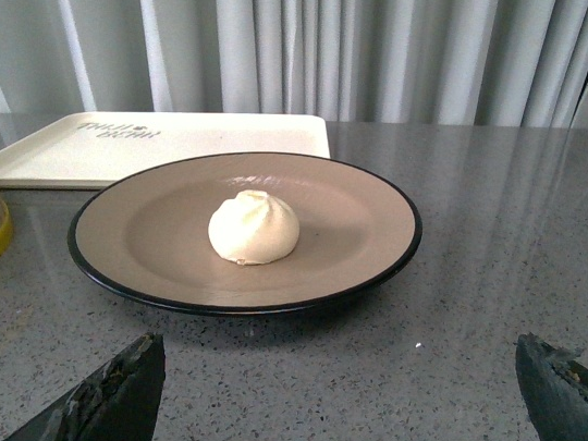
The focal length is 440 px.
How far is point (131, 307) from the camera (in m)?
0.275
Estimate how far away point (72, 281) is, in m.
0.300
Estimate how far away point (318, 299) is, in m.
0.209
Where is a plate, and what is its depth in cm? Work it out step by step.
Position in the image: (138, 241)
Edge pixels: (69, 233), (420, 233)
Apparent size = 420 - 69 = 351 px
Real size ≈ 21.1 cm
Distance from the camera = focal length · real size / apparent size = 440 · 21.1 / 351 = 26.5 cm
